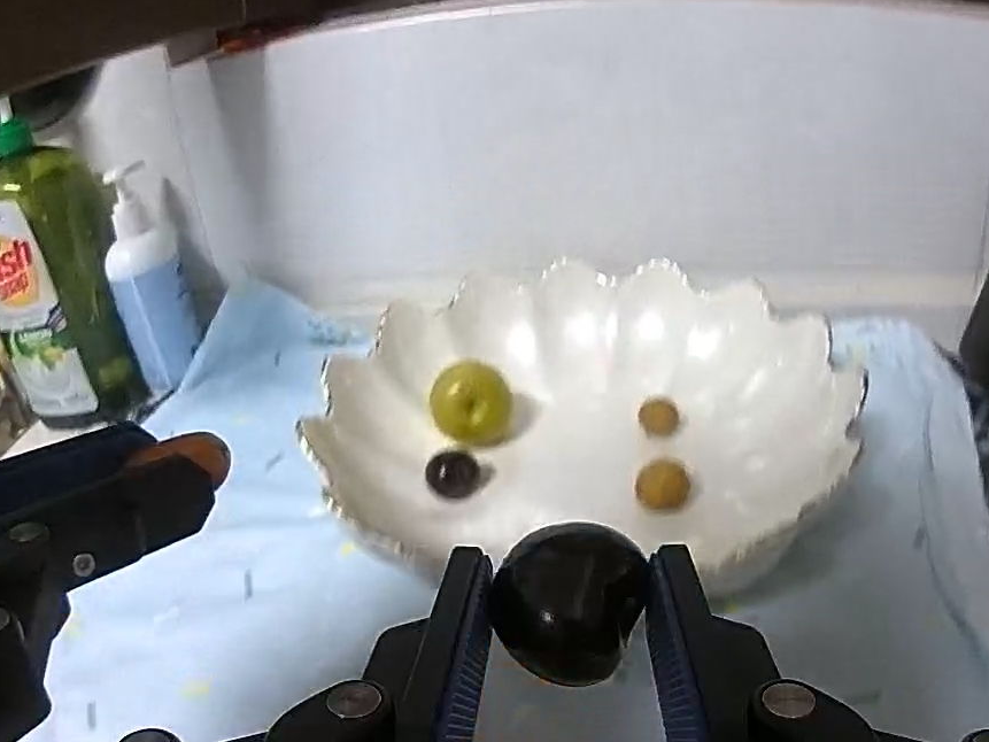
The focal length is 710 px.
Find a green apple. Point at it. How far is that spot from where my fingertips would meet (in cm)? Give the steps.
Where the fingertips would meet: at (574, 570), depth ≈ 12.9 cm
Green apple: at (472, 400), depth ≈ 38.9 cm
Forward = object depth - fingertip depth = 38.9 - 12.9 = 26.0 cm
Right of the fingertips ≈ -5.4 cm
Down from the fingertips ≈ -2.3 cm
Straight-line distance = √(forward² + right² + down²) = √(26.0² + (-5.4)² + (-2.3)²) = 26.7 cm
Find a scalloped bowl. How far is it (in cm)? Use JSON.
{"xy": [580, 344], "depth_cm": 46.0}
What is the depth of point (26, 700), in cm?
7.2
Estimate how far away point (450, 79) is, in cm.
42.8
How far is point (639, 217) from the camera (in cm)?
46.7
